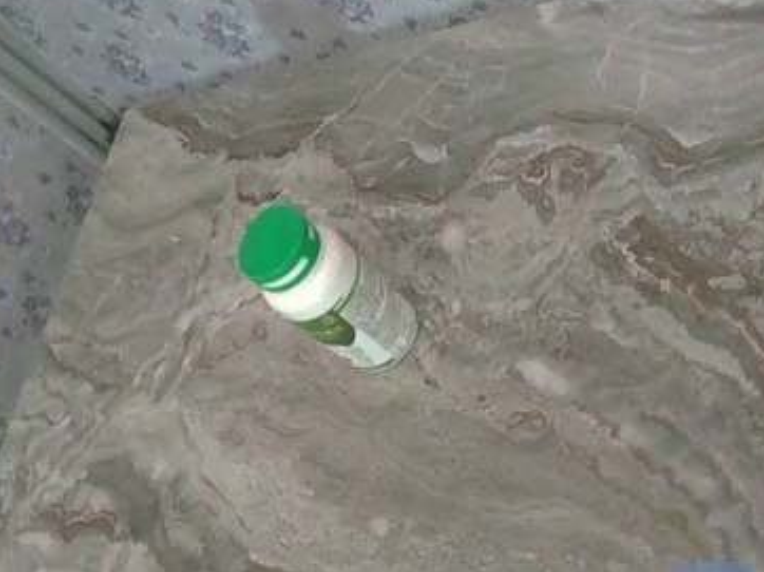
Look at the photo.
The span of the bottle from edge to edge is 4.5 centimetres.
